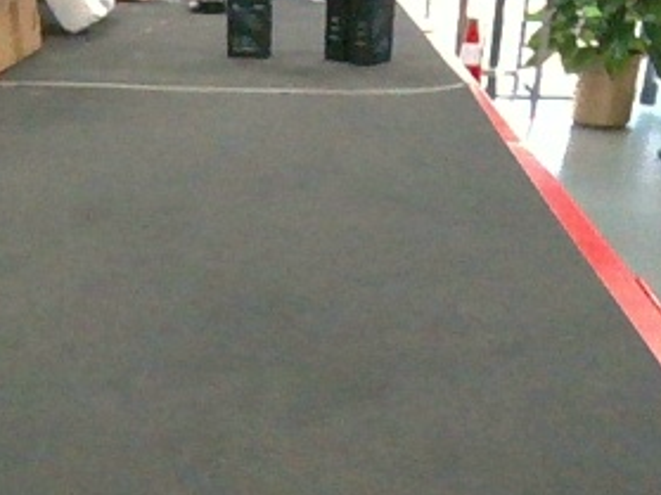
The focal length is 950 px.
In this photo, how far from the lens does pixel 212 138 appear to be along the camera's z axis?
114.8cm

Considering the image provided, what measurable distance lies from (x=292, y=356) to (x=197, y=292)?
0.426ft

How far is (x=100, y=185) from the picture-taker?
3.170 feet

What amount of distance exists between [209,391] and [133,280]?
0.195 m

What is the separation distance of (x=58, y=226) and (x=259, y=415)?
384 millimetres

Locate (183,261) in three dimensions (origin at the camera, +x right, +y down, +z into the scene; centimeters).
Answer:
(-12.1, 1.3, 77.7)

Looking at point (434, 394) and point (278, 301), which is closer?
point (434, 394)

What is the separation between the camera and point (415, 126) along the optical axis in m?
1.219

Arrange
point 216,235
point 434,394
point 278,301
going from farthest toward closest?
point 216,235, point 278,301, point 434,394

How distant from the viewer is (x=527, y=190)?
3.244 feet

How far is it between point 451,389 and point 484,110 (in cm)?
78.6

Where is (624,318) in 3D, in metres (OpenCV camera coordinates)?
(0.211, 0.053, 0.700)

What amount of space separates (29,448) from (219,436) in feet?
0.341

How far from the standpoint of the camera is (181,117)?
1.251m

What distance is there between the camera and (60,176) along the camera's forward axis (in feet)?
3.241

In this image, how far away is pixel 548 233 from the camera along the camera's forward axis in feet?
2.871

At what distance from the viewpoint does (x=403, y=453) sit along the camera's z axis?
1.668 ft

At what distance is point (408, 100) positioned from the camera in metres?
1.370

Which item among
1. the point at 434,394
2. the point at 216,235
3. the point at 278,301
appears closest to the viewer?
the point at 434,394

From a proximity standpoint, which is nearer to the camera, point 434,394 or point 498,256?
point 434,394

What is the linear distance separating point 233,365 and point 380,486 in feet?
0.531

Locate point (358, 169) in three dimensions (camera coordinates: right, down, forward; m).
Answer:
(0.028, -0.081, 1.046)
